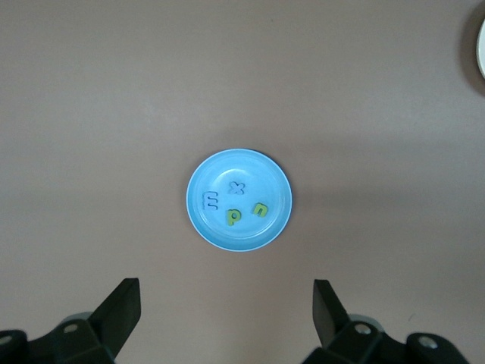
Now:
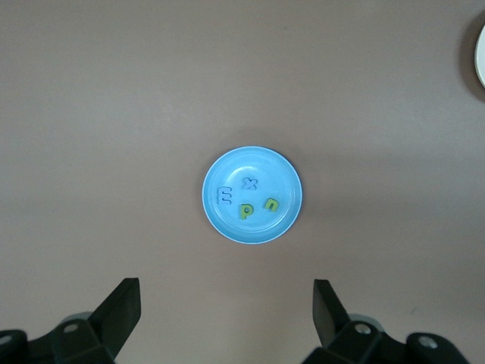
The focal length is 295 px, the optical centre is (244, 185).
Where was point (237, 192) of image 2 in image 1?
[224, 197]
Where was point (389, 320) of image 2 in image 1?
[386, 327]
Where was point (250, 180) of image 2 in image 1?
[237, 184]
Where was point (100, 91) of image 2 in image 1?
[75, 92]
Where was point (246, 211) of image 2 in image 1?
[234, 216]
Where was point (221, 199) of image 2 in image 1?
[207, 204]
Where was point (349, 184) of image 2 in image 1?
[342, 187]
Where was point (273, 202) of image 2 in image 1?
[261, 207]
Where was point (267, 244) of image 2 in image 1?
[256, 251]
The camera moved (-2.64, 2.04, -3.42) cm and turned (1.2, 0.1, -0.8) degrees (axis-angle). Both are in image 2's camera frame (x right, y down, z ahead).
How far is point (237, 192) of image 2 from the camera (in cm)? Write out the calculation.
In image 1: (224, 197)
Lens distortion: small
Without the rotation = (224, 197) rotated by (-1.2, -0.1, 0.8) degrees = (223, 203)
Parallax in x = 223 - 237 = -14 px
Pixels from centre = 223 - 244 = -21 px
Depth = (focal length · move right - pixels from centre · move ahead) / parallax = (295 · (-2.64) - (-21) · (-3.42)) / (-14) = (-778.8 - 71.82) / (-14) = -850.62 / (-14) = 60.8 cm
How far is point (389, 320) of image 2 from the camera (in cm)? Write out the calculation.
In image 1: (386, 327)
Lens distortion: small
Without the rotation = (386, 327) rotated by (-1.2, -0.1, 0.8) degrees = (385, 337)
Parallax in y = 337 - 320 = 17 px
Pixels from centre = 337 - 185 = 152 px
Depth = (focal length · move down - pixels from centre · move ahead) / parallax = (295 · 2.04 - 152 · (-3.42)) / 17 = (601.8 - (-519.84)) / 17 = 1121.64 / 17 = 66.0 cm
